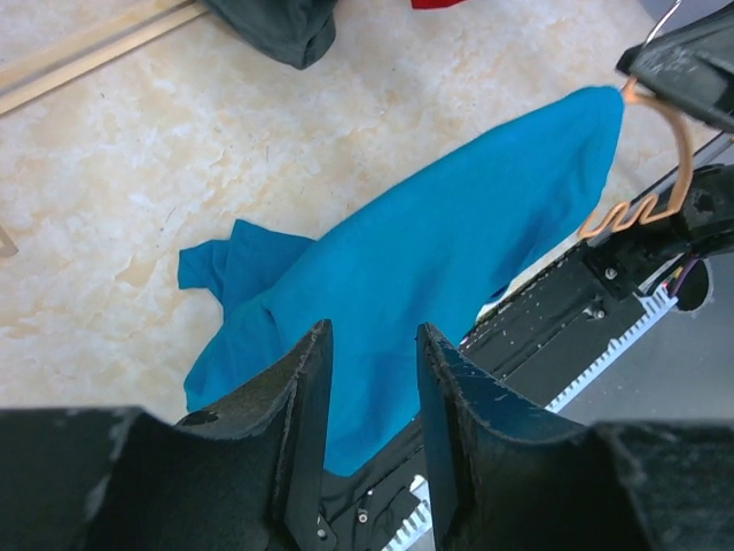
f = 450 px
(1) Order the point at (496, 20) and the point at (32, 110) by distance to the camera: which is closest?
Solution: the point at (32, 110)
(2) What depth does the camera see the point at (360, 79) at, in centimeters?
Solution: 54.2 cm
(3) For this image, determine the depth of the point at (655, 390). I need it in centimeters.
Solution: 52.6 cm
